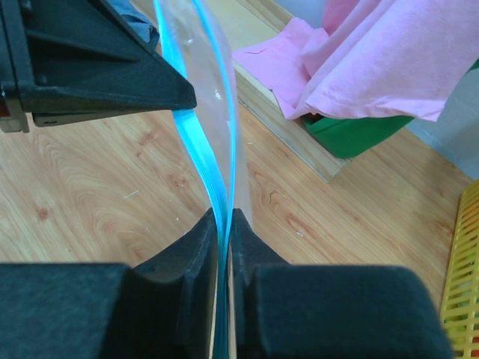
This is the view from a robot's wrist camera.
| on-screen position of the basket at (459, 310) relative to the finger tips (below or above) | below |
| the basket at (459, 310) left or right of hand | right |
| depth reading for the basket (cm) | 34 |
